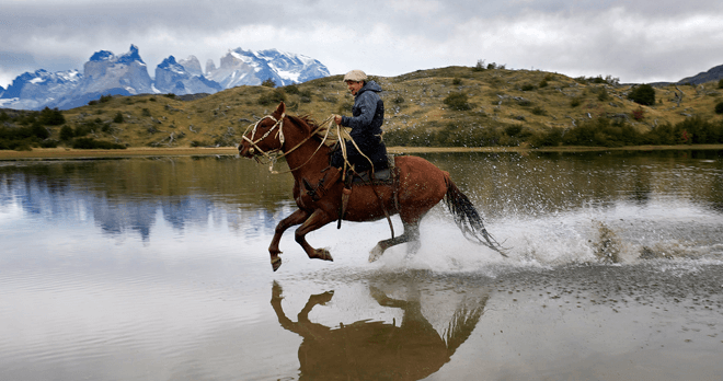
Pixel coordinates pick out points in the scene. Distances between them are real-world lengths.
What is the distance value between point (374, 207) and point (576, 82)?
245 ft

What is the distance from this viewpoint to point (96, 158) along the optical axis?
118ft

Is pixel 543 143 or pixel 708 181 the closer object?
pixel 708 181

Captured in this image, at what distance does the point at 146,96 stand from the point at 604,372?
75.5m

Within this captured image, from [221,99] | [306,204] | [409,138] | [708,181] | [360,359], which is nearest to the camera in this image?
[360,359]

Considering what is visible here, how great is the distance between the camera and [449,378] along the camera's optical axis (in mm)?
3795

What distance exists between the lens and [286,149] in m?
6.64

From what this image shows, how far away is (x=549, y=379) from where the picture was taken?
374 centimetres

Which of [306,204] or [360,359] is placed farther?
[306,204]

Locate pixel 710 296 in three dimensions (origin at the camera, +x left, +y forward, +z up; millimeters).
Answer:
(-4003, 5555, -1213)

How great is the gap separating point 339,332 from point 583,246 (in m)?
4.90

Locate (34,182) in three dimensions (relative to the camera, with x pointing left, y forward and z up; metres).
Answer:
(12.61, 18.67, 0.32)

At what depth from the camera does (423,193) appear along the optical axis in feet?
23.1

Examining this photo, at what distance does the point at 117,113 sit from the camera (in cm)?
5700

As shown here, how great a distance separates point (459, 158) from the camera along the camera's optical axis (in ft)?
109

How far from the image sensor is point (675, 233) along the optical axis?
29.3 feet

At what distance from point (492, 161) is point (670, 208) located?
18752 mm

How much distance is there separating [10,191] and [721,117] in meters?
61.3

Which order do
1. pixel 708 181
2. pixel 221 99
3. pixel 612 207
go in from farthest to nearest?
1. pixel 221 99
2. pixel 708 181
3. pixel 612 207

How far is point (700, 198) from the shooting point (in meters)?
13.0

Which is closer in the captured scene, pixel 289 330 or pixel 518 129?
pixel 289 330

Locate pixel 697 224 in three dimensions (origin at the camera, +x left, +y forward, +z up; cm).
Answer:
(-666, 960, -68)

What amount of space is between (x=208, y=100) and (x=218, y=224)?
2497 inches
